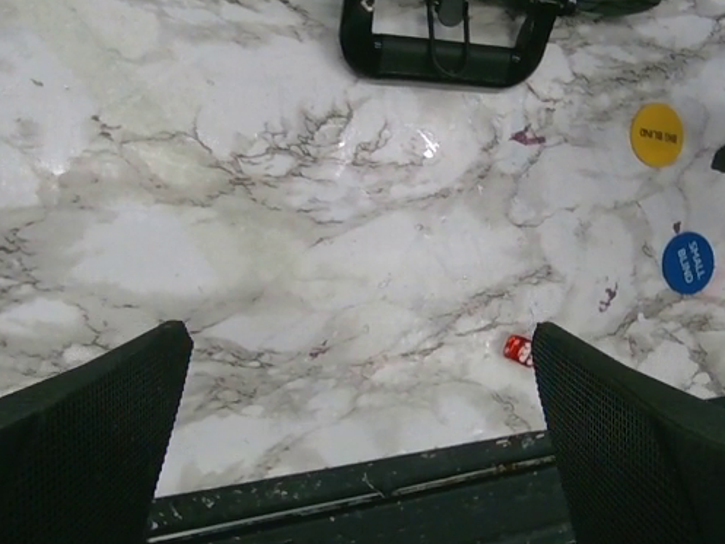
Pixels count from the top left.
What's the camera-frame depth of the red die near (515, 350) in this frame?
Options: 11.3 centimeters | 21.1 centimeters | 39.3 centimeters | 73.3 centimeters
39.3 centimeters
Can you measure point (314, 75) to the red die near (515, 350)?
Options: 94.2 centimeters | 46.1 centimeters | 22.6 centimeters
22.6 centimeters
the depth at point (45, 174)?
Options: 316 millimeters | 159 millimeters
316 millimeters
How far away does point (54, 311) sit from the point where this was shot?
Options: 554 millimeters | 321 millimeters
321 millimeters
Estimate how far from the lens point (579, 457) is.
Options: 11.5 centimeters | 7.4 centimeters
11.5 centimeters
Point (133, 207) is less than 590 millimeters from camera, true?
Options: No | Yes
Yes
